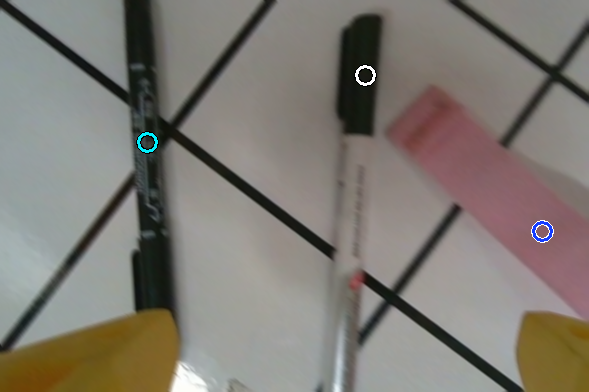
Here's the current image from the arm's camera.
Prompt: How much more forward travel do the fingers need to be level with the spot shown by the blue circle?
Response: around 5.8 cm

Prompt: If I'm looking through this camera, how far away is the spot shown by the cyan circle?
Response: around 15.3 cm

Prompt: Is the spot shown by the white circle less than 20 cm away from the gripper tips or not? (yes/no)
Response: yes

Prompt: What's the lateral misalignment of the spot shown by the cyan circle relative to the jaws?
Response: 6.8 cm to the left

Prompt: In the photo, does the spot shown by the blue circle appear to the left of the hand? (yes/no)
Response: no

